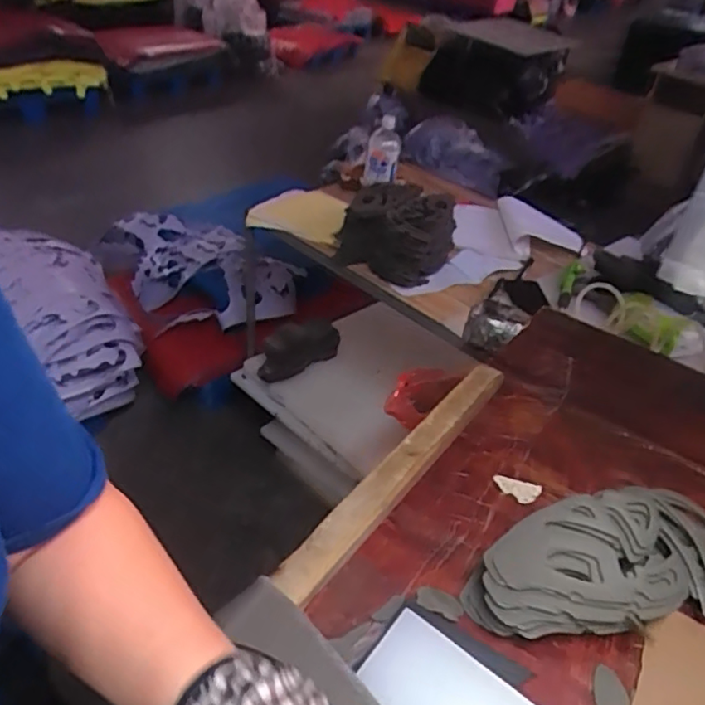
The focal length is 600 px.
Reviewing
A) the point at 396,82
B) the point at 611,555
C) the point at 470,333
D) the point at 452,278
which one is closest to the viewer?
the point at 611,555

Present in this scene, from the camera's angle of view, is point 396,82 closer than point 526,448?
No

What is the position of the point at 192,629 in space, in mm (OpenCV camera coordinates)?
(-88, 152, 328)

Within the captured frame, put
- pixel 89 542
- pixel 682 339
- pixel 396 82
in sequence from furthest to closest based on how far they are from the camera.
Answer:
pixel 396 82, pixel 682 339, pixel 89 542

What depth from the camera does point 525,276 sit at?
1.34 meters

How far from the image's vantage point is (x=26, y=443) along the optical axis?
0.29 meters

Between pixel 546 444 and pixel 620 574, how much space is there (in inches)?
7.05

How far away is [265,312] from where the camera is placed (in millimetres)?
1701

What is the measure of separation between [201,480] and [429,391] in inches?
28.63

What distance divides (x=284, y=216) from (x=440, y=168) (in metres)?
1.35

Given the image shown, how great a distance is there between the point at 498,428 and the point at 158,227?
4.843 feet

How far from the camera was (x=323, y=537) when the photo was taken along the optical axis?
495 mm

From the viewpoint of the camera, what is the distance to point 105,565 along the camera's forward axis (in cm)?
33.5

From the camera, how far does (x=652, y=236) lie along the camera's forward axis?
1.26 meters

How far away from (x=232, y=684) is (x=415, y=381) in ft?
2.62

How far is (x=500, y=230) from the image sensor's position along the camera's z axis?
1421 millimetres

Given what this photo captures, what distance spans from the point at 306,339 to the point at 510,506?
1017 millimetres

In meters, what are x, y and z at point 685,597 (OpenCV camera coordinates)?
(0.265, 0.195, 0.476)

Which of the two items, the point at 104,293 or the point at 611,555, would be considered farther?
the point at 104,293

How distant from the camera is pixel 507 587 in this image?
0.46 meters

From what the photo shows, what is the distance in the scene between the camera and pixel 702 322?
112.2 centimetres

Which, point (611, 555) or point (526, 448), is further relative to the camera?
point (526, 448)

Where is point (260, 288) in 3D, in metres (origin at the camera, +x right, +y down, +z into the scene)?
(-0.271, -0.190, 1.769)
